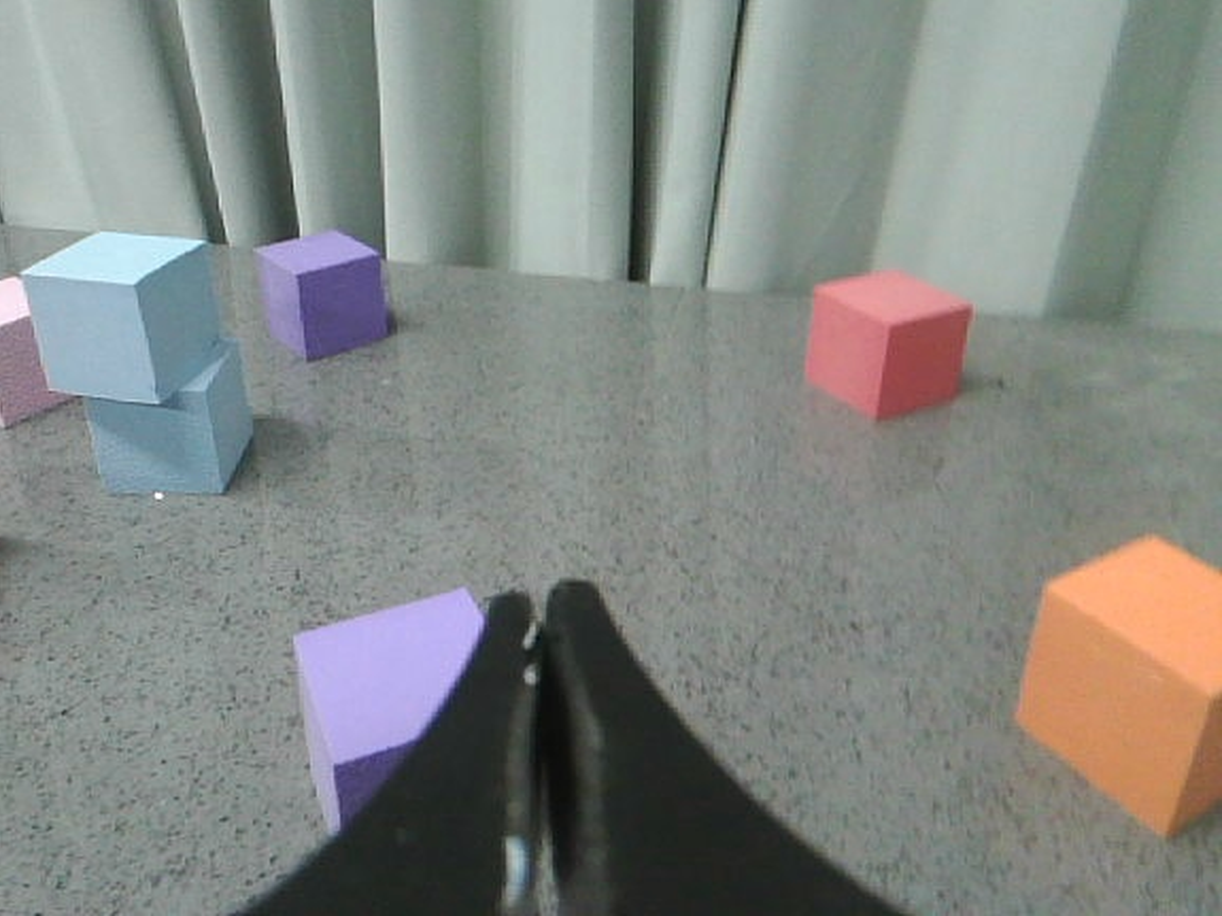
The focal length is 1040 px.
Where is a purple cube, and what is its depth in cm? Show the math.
Pixel: (321, 279)
Endpoints: (313, 236), (336, 351)
Apparent size = √((336 - 313)² + (351 - 236)²) = 117 px
Physical size ≈ 7.8 cm
Distance = focal length · physical size / apparent size = 1040 · 7.8 / 117 = 69.3 cm
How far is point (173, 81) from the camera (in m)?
0.841
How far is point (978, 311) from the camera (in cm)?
74.3
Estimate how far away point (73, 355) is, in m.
0.489
